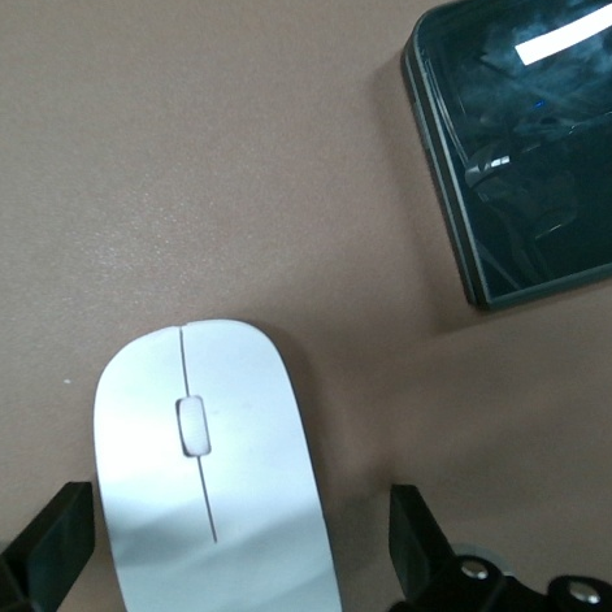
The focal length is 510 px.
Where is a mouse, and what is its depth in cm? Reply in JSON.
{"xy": [211, 498], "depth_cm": 13.4}
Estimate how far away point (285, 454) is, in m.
0.135
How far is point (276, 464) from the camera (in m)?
0.135
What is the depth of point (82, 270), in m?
0.149
